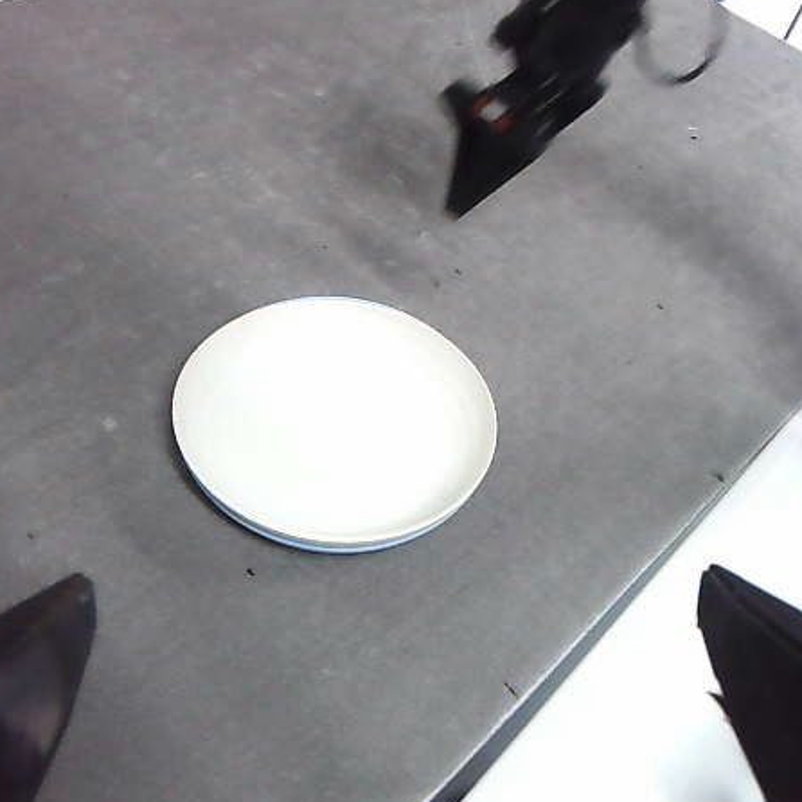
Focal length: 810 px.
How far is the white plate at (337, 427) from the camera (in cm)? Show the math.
True size ≈ 20.6 cm
Edge pixels: (175, 424), (495, 424)
Size in pixels = 495 - 175 = 320 px
Depth = focal length * true size / size in pixels = 810 * 20.6 / 320 = 52.1 cm
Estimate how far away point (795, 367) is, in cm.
63.8
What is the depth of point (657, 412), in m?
0.588
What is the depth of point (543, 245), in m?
0.683
